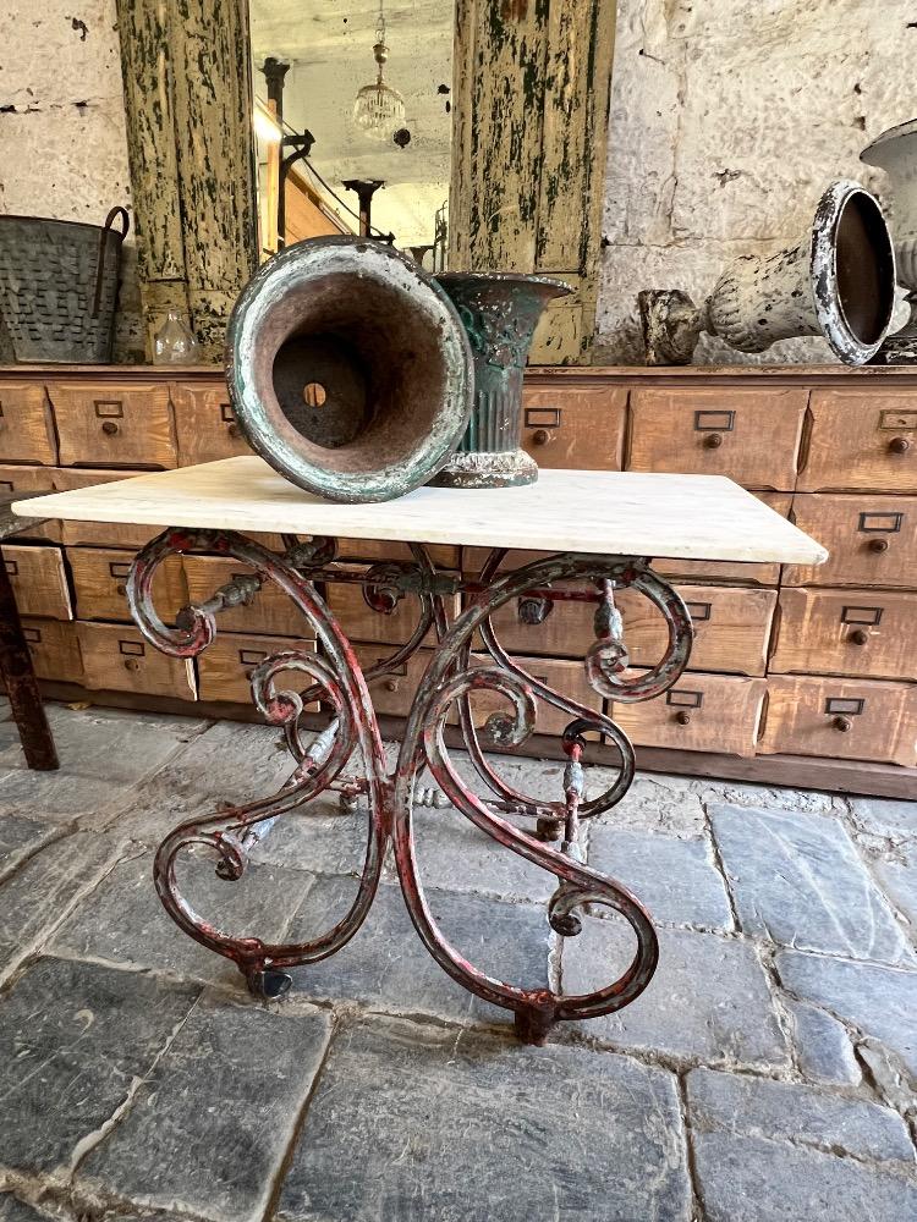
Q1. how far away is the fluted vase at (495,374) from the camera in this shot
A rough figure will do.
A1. I'd estimate 92 centimeters.

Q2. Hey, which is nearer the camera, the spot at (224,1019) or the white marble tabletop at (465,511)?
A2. Closer: the white marble tabletop at (465,511)

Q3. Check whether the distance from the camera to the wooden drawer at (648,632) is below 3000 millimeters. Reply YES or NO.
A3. YES

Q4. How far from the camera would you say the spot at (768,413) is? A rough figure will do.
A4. About 127 centimeters from the camera.

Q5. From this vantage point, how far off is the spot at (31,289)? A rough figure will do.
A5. Looks like 157 centimeters.

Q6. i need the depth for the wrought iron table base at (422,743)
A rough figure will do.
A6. About 87 centimeters from the camera.

